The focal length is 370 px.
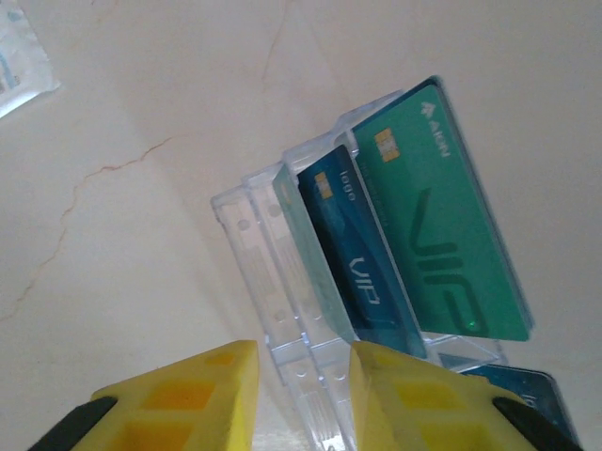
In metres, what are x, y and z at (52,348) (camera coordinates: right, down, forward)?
(-0.164, 0.082, 0.243)

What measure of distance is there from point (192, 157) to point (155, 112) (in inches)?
1.45

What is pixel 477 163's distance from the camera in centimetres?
21.8

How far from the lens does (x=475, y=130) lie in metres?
0.217

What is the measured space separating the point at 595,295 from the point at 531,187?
0.075 metres

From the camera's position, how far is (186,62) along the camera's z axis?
0.228 metres

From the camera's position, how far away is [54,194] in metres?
0.238

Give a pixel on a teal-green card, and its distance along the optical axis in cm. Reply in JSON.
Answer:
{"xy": [442, 236], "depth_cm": 12.6}

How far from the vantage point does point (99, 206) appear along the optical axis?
9.30 inches

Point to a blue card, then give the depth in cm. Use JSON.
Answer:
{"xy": [350, 255], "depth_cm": 15.5}

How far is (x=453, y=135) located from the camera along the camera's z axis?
0.111 meters

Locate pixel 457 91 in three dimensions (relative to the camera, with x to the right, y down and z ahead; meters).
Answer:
(0.094, -0.079, 0.217)

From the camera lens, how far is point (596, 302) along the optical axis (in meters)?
0.217

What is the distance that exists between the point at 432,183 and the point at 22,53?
0.264 meters

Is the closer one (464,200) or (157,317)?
(464,200)

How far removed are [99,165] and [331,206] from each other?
16.6 centimetres

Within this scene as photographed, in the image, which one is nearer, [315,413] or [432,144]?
[432,144]

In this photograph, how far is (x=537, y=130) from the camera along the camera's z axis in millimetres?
215
